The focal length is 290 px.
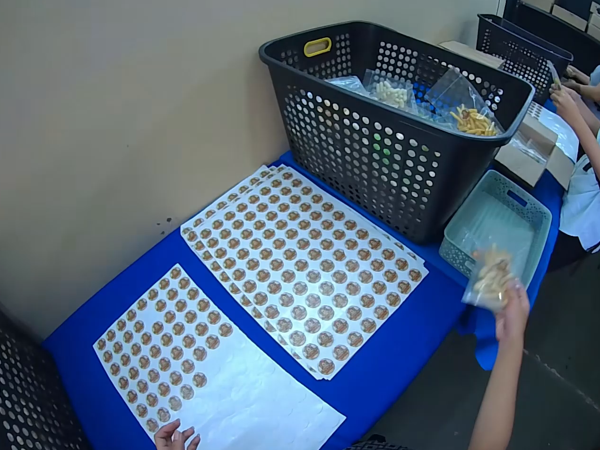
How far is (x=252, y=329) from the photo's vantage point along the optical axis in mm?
546

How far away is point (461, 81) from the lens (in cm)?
60.3

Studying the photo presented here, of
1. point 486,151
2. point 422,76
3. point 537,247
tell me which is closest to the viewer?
point 486,151

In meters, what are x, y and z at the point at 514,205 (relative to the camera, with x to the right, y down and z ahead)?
(0.595, -0.054, 0.648)

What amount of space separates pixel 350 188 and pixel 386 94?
35.2 centimetres

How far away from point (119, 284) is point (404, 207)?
2.303 ft

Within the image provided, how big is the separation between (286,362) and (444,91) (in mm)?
776

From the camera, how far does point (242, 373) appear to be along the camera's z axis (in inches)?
19.53

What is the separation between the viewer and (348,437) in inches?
16.14

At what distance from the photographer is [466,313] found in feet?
1.90

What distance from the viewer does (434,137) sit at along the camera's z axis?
1.208 ft

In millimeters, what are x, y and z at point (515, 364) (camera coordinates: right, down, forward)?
(317, 214, 309)

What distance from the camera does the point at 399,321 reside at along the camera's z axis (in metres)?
0.53

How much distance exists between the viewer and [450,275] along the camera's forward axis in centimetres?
57.5

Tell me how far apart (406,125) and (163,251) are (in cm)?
61.8

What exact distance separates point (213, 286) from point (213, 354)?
0.15 metres

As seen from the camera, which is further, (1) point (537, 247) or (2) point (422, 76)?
(2) point (422, 76)

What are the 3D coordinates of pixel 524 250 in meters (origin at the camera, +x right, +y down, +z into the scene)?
(0.566, 0.067, 0.575)

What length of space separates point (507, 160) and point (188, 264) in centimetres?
89.9

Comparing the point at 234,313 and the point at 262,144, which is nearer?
the point at 234,313

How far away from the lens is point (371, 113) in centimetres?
43.3

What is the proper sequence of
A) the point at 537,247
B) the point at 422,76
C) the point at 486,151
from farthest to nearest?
the point at 422,76
the point at 537,247
the point at 486,151
